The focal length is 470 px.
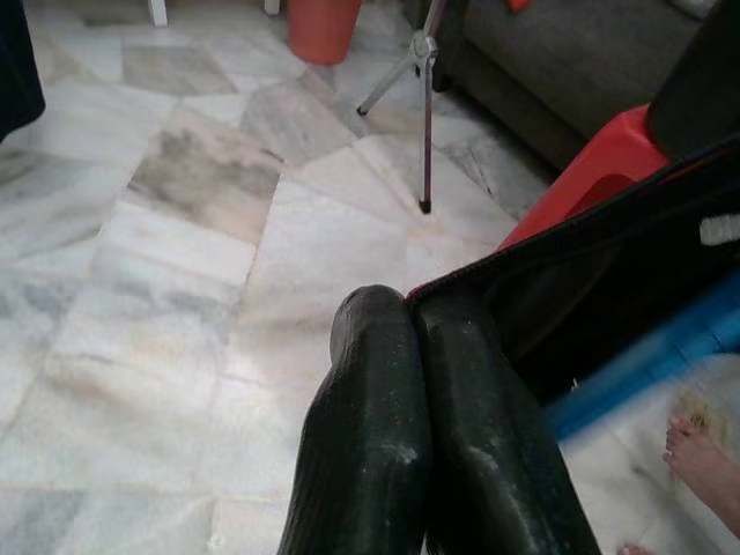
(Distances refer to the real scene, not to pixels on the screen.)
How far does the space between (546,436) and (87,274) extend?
94.0 cm

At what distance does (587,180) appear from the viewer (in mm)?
818

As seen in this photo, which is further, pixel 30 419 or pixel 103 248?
pixel 103 248

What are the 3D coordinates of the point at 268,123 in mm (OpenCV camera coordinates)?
(-281, -396, 1199)

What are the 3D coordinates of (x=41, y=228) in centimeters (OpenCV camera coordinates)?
(-63.2, -8.9, 86.2)

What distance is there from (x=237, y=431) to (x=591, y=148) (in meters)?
0.782

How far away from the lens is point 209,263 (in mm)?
897

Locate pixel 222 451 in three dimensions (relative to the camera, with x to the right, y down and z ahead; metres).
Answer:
(-0.239, 0.271, 0.712)

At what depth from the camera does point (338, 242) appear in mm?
1002

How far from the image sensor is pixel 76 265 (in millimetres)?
834

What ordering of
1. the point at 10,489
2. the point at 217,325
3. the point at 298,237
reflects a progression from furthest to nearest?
the point at 298,237, the point at 217,325, the point at 10,489

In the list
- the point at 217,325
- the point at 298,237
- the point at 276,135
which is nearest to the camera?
the point at 217,325

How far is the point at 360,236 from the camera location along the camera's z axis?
1.026 metres

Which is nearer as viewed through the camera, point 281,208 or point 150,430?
point 150,430

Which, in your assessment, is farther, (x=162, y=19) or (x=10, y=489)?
(x=162, y=19)

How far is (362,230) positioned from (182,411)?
521 millimetres

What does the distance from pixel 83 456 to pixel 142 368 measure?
0.485ft

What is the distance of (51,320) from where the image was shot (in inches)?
30.09

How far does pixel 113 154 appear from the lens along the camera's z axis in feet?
3.310

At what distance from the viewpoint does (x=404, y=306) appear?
0.082 metres

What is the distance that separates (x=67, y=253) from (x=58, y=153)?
0.918 feet

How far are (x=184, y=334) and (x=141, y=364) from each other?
0.082 meters

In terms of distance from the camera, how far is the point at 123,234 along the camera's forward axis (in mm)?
892
